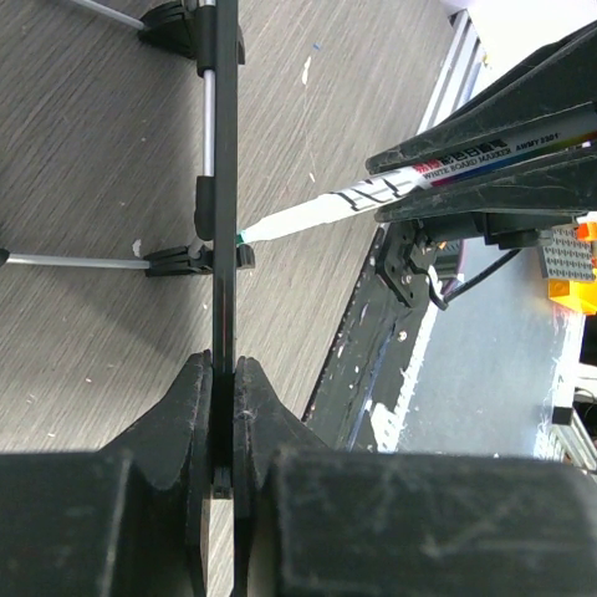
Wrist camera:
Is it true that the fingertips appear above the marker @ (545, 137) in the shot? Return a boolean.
false
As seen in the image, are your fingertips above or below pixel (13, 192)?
below
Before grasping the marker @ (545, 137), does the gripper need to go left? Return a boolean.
false
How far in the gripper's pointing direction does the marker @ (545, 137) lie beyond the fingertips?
6.1 centimeters
